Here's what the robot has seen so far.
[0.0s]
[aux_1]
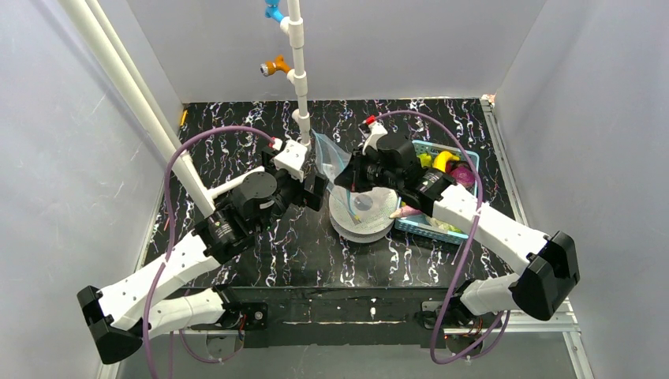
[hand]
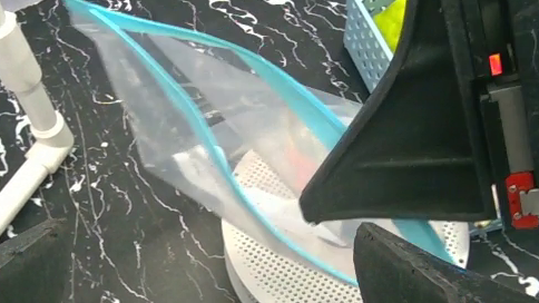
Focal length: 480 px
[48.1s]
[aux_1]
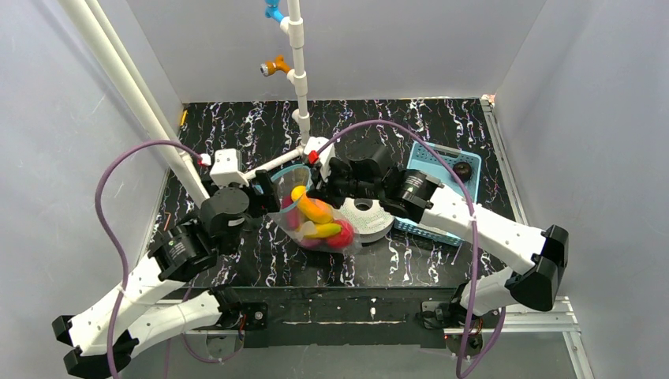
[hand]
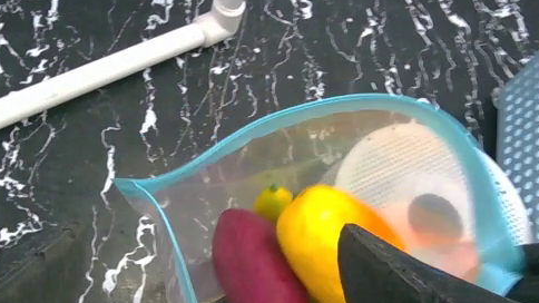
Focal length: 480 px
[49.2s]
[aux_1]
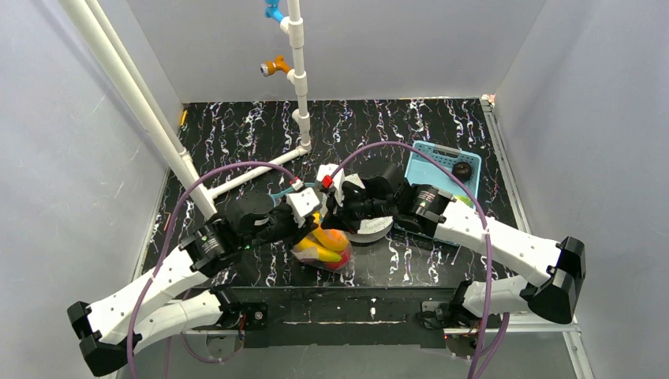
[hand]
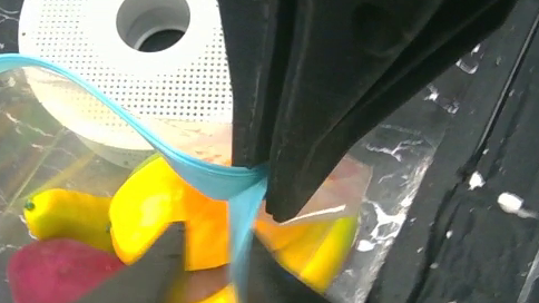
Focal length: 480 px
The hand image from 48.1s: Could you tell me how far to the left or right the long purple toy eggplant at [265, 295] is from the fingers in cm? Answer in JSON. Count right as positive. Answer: {"right_cm": 3}
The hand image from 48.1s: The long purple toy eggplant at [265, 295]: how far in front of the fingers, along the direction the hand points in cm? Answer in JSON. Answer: {"result_cm": 4}
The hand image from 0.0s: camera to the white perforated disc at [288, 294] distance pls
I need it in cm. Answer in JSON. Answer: {"result_cm": 36}
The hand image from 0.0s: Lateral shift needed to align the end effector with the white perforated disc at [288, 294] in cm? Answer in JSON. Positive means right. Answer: {"right_cm": 6}
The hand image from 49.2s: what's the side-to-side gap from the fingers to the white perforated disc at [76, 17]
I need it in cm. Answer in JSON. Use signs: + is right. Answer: {"right_cm": -10}
